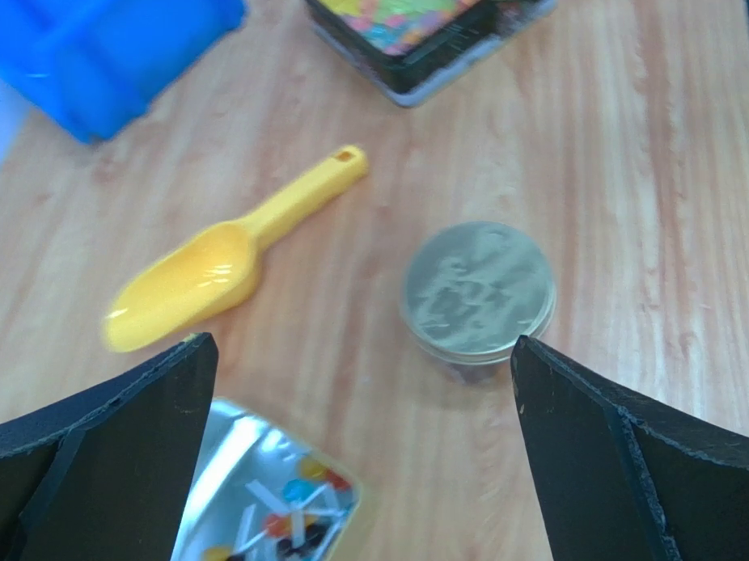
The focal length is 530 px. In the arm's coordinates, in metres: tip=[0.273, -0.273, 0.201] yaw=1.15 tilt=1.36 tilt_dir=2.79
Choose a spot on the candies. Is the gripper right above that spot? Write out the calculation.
Candies: pixel (281, 532)
Spot straight below the gripper: (461, 460)
Offset right in the image ≈ -0.109 m
Offset up in the image ≈ -0.040 m
Image right, in the arm's axes = (cos(yaw), sin(yaw)) = (cos(1.15), sin(1.15)) = (0.408, 0.913)
Image up, in the arm's axes = (-sin(yaw), cos(yaw)) = (-0.913, 0.408)
Move = offset right · image right + offset up · image up = -0.109 · (0.408, 0.913) + (-0.040) · (-0.913, 0.408) = (-0.008, -0.116) m
Target = tip + move = (0.273, -0.273) + (-0.008, -0.116) = (0.265, -0.389) m
Length of the move = √((-0.008)² + (-0.116)²) = 0.116 m
Lined up (within 0.02 m)? 0.116 ≥ 0.02, so no
